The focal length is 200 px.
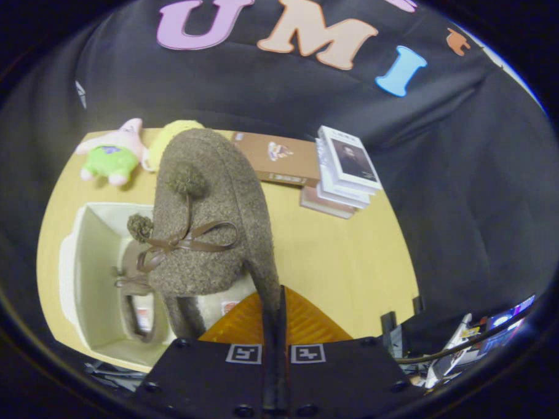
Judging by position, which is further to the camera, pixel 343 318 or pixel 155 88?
pixel 155 88

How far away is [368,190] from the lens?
0.560 metres

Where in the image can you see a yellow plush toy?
(165, 141)

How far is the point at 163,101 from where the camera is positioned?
1.976ft

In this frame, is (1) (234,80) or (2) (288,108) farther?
(2) (288,108)

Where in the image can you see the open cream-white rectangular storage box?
(93,260)

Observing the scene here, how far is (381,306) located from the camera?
453mm

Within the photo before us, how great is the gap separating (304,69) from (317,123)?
29.5 cm

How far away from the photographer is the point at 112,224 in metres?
0.273

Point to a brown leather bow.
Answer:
[204,246]

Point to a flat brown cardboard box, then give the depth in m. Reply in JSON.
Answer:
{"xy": [277, 156], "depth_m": 0.551}

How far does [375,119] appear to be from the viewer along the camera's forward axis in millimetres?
774

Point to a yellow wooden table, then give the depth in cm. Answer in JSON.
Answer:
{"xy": [336, 260], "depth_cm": 49.0}

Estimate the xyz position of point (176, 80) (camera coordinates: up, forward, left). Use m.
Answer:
(0.561, 0.526, 0.385)

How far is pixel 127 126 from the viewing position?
45.0 cm

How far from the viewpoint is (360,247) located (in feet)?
1.775

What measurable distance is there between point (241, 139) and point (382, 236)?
56.6 centimetres

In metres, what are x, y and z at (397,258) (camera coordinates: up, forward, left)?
(-0.185, 0.567, -0.391)

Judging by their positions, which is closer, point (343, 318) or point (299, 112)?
point (343, 318)

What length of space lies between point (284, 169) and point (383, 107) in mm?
637

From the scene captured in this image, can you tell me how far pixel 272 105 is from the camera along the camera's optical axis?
0.711 meters

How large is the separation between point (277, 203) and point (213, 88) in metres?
0.568
